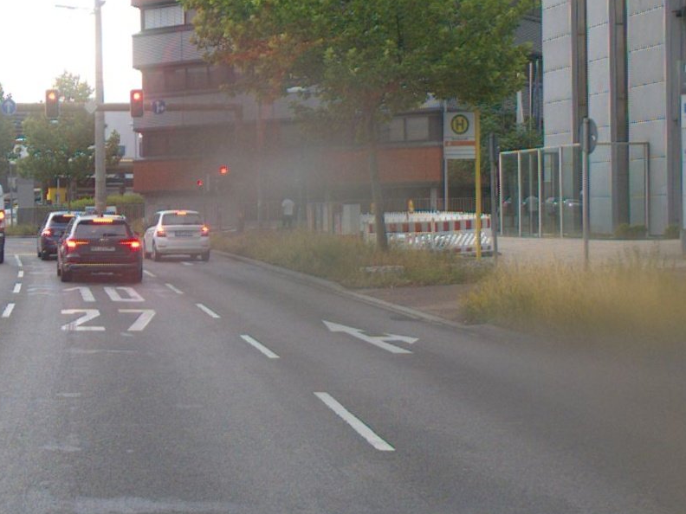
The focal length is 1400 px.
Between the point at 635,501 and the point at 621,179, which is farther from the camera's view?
the point at 621,179

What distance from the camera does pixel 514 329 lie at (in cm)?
1826

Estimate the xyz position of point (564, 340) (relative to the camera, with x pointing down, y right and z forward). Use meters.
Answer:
(0.92, 2.55, 16.64)

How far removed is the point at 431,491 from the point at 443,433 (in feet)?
6.98

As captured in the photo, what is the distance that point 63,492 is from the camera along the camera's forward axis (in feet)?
25.2

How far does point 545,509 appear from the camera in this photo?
7.58m

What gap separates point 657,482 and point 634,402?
3.76m

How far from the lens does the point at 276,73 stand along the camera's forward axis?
3274cm

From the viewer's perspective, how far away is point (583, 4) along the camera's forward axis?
52.9 meters

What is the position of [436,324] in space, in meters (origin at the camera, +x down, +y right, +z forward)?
(0.91, 1.32, 20.24)

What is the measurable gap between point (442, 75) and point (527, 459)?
73.7 ft

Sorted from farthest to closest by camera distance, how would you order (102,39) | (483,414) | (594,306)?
(102,39), (594,306), (483,414)

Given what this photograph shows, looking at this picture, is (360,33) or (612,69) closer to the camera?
(360,33)

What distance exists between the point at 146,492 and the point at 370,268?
21713 millimetres

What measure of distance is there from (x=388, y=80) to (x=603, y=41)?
2242 centimetres

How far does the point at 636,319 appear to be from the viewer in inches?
638

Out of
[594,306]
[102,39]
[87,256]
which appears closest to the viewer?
[594,306]

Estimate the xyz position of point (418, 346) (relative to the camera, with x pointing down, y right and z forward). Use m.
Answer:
(1.02, 0.89, 16.97)

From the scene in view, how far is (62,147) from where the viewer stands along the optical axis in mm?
74842

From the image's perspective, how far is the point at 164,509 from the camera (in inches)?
287

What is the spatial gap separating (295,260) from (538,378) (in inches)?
863

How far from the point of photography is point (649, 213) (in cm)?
4755
